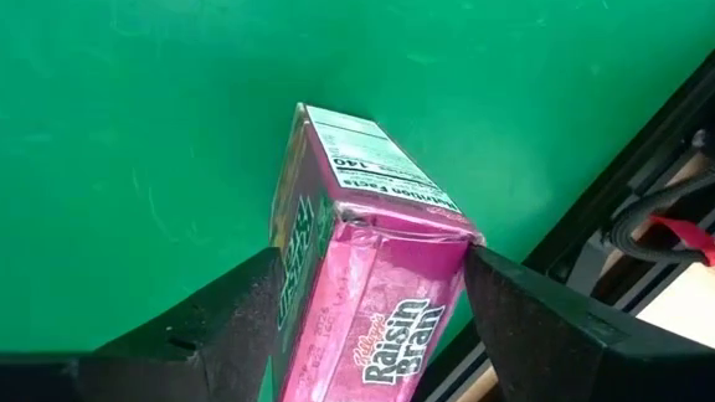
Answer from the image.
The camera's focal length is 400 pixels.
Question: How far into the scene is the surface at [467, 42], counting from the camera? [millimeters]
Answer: About 195 millimeters from the camera.

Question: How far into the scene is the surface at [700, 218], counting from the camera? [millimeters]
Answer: About 208 millimeters from the camera.

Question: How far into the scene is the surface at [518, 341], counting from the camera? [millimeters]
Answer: About 82 millimeters from the camera.

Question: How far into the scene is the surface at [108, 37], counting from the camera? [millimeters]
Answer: About 184 millimeters from the camera.

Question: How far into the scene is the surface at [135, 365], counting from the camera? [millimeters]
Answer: About 43 millimeters from the camera.

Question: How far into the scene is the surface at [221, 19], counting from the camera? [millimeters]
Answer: About 185 millimeters from the camera.

